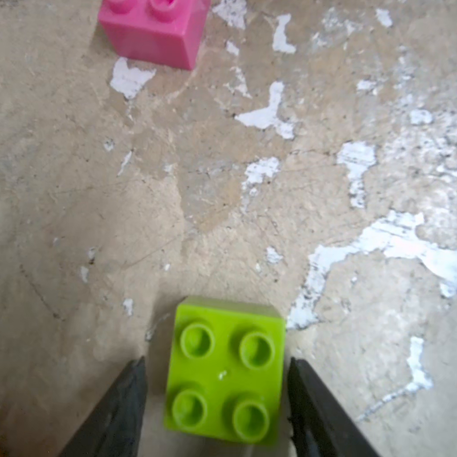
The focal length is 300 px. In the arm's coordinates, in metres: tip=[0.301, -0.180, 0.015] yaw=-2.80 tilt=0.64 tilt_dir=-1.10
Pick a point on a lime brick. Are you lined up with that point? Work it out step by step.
Lime brick: at (224, 371)
Spot straight below the gripper: (220, 377)
Error right in the image: about 0.003 m
Error up in the image: about 0.006 m
Image right, in the arm's axes = (cos(yaw), sin(yaw)) = (cos(-2.80), sin(-2.80)) = (-0.942, -0.335)
Image up, in the arm's axes = (-sin(yaw), cos(yaw)) = (0.335, -0.942)
Move = error right * image right + error up * image up = 0.003 * (-0.942, -0.335) + 0.006 * (0.335, -0.942) = (-0.001, -0.007) m
New position = tip + move = (0.301, -0.180) + (-0.001, -0.007) = (0.300, -0.187) m
Length of the move = sqrt((-0.001)^2 + (-0.007)^2) = 0.007 m
Lined up (within 0.02 m)? 0.007 < 0.02, so yes
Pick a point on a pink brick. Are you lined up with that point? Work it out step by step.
Pink brick: at (157, 6)
Spot straight below the gripper: (220, 377)
Error right in the image: about -0.017 m
Error up in the image: about 0.110 m
Image right, in the arm's axes = (cos(yaw), sin(yaw)) = (cos(-2.80), sin(-2.80)) = (-0.942, -0.335)
Image up, in the arm's axes = (-sin(yaw), cos(yaw)) = (0.335, -0.942)
Move = error right * image right + error up * image up = -0.017 * (-0.942, -0.335) + 0.110 * (0.335, -0.942) = (0.053, -0.098) m
New position = tip + move = (0.301, -0.180) + (0.053, -0.098) = (0.354, -0.278) m
Length of the move = sqrt(0.053^2 + (-0.098)^2) = 0.111 m
Lined up (within 0.02 m)? 0.111 >= 0.02, so no
